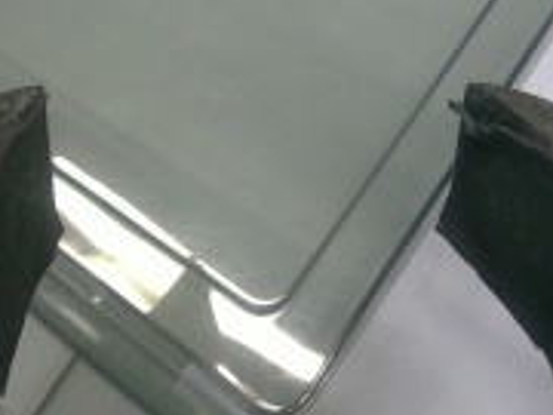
What is the true 3D distance from the surface at [241, 259] to the surface at [287, 241]? I need it in centimeters.
=> 1.1 cm
Check which of the surface at [400, 364] and the surface at [62, 13] is farther from the camera.
=> The surface at [62, 13]
Estimate depth: the surface at [241, 259]. I need it in centimeters.
=> 14.6 cm
How far apart are the surface at [62, 13] and the surface at [440, 149] in real space, point to point? I need it in centimeters.
=> 10.5 cm
The surface at [287, 241] — depth? I need it in centimeters.
=> 14.5 cm
If I'm looking through this camera, how far away is the surface at [440, 149]? I need it in centimeters.
=> 14.3 cm
How far is it from the surface at [244, 121] over to the surface at [247, 59]? I need it in centimeters.
=> 1.6 cm
depth from camera for the surface at [247, 59]
I need it in centimeters.
=> 15.8 cm
